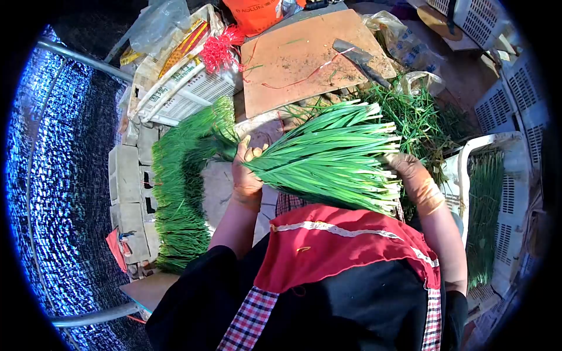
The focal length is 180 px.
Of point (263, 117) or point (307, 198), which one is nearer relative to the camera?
point (307, 198)

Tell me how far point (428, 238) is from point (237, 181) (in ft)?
1.302

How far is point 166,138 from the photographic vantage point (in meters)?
1.049

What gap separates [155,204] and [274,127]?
1037 mm

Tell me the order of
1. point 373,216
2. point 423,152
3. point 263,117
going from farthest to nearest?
point 263,117 → point 423,152 → point 373,216

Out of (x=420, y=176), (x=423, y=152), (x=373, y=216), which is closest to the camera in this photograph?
(x=373, y=216)

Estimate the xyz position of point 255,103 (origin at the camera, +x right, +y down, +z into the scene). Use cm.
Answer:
(-9.4, -24.5, 62.6)

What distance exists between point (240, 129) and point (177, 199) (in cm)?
62.9

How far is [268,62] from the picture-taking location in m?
0.618

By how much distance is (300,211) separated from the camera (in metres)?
0.245

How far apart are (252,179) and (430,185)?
351mm

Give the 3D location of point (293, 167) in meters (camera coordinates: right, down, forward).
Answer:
(0.022, -0.004, 0.328)

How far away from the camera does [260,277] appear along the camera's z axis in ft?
0.481

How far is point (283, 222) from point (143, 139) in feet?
4.432

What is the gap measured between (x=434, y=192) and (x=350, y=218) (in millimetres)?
183

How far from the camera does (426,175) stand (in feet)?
0.815

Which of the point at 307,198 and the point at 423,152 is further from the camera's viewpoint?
the point at 423,152

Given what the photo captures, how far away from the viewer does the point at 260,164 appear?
36.2cm

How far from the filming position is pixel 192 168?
995 millimetres

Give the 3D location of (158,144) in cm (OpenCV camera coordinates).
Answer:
(-89.5, -18.9, 107.7)

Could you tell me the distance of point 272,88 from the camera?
0.597 metres

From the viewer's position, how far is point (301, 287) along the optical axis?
0.137 m
